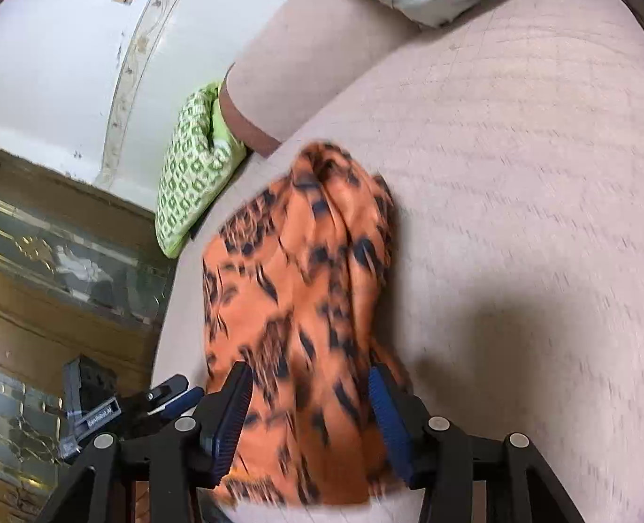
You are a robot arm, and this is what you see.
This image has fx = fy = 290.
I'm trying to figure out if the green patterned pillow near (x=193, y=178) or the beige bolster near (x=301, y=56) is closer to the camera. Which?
the beige bolster

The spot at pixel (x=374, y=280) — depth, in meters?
0.182 m

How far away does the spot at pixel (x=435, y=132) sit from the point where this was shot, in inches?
10.0 in

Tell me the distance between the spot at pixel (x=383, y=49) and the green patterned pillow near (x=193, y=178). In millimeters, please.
612 mm

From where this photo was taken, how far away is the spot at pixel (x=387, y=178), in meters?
0.281 m

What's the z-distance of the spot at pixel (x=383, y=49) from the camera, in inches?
17.6 in

